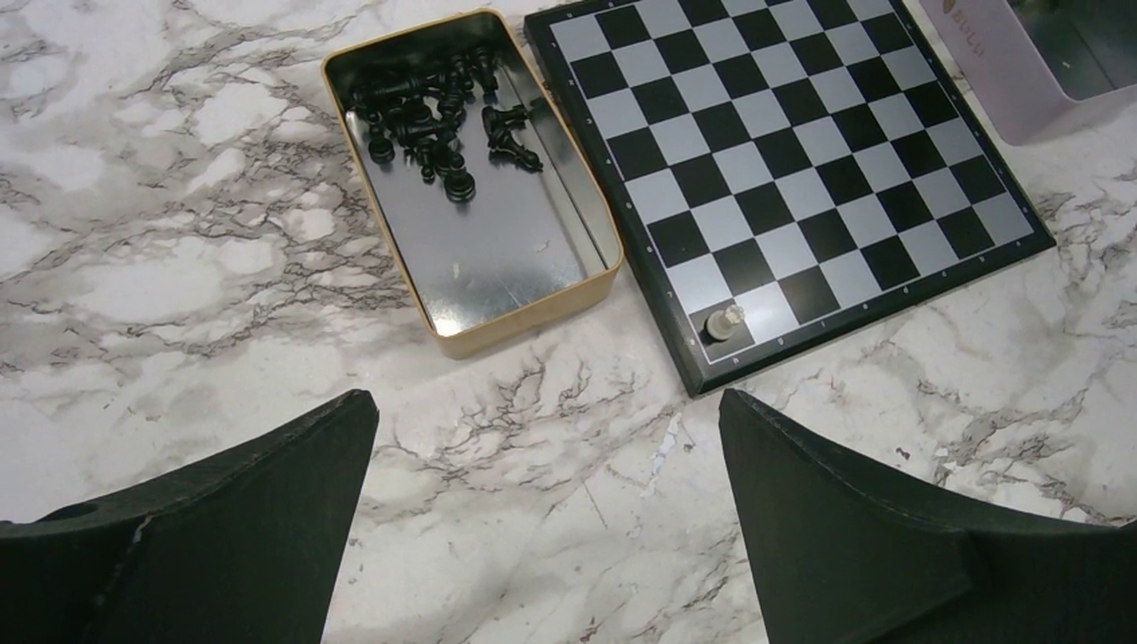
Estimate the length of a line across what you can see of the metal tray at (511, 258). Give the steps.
Actual span ~ 13.0 cm
Edges: (377, 214), (568, 135)
Apparent span = sqrt((568 - 377)**2 + (214 - 135)**2) = 207 px
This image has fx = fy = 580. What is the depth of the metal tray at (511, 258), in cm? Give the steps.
Distance from the camera = focal length * actual span / apparent span = 580 * 13.0 / 207 = 36.4 cm
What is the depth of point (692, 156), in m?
0.382
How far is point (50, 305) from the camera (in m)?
0.333
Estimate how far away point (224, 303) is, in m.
0.343
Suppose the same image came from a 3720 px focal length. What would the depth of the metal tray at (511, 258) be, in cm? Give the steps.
Distance from the camera = focal length * actual span / apparent span = 3720 * 13.0 / 207 = 233.6 cm
